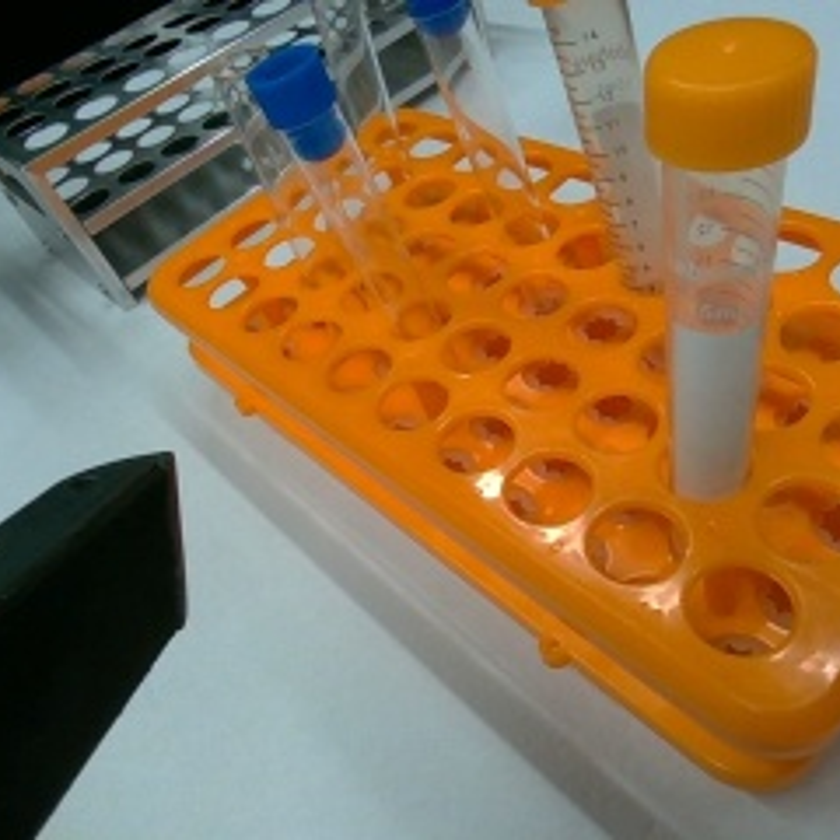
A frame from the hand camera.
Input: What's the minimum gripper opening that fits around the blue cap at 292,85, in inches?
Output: To fit around the blue cap at 292,85, the fingers should spread 0.6 inches.
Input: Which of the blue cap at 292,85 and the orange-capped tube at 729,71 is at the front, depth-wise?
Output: Between the blue cap at 292,85 and the orange-capped tube at 729,71, the one more in the foreground is the orange-capped tube.
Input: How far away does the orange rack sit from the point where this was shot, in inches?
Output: The camera sees the orange rack at a depth of 5.5 inches.
